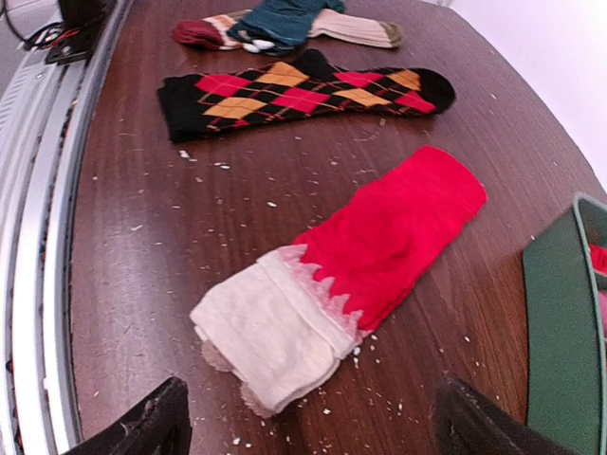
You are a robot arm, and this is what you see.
Sweeping right in the camera image, does the gripper travel toward or away from the red sock seen at x=398, y=232?
toward
Looking at the front of a transparency of this image, is the red sock seen at x=398, y=232 on the left or right of the cuff?
right
